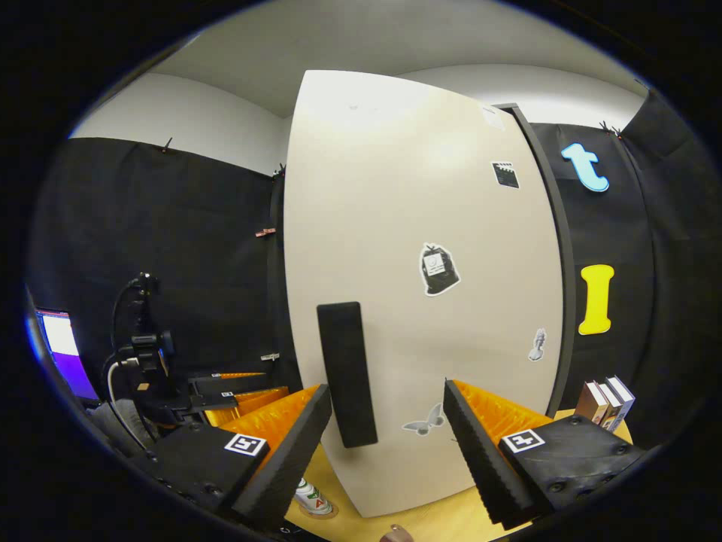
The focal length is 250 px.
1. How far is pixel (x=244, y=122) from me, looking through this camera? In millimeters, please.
Around 1392 millimeters
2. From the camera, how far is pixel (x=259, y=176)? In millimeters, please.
Around 1235 millimeters
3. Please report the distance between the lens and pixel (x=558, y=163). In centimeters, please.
Around 63 centimeters
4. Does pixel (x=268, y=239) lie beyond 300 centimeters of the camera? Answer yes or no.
No
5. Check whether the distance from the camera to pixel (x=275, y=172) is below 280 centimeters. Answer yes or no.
Yes
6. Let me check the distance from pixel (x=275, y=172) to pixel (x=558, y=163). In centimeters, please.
Around 150 centimeters
